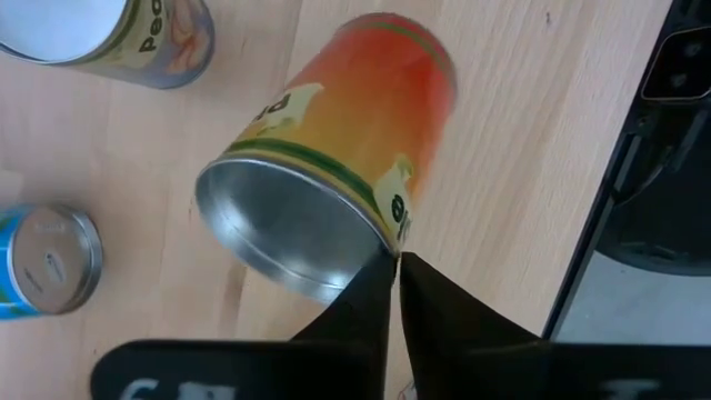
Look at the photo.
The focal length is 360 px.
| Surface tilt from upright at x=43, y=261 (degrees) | 3° |
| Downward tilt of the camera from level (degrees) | 78° |
